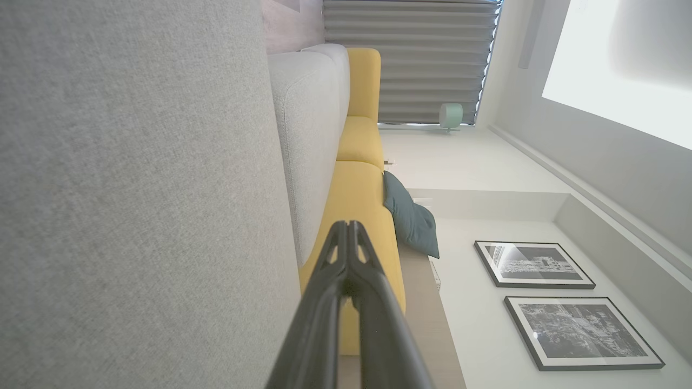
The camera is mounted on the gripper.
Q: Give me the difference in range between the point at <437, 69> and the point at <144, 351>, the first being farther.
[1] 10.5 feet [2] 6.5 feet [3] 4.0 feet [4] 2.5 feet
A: 1
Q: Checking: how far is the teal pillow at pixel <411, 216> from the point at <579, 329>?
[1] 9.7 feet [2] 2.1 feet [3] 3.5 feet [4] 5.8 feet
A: 3
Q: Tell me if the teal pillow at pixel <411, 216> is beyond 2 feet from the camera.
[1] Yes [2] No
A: 1
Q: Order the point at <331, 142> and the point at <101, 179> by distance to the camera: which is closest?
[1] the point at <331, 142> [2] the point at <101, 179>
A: 2
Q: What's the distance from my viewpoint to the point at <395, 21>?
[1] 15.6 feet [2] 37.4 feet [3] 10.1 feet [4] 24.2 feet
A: 3
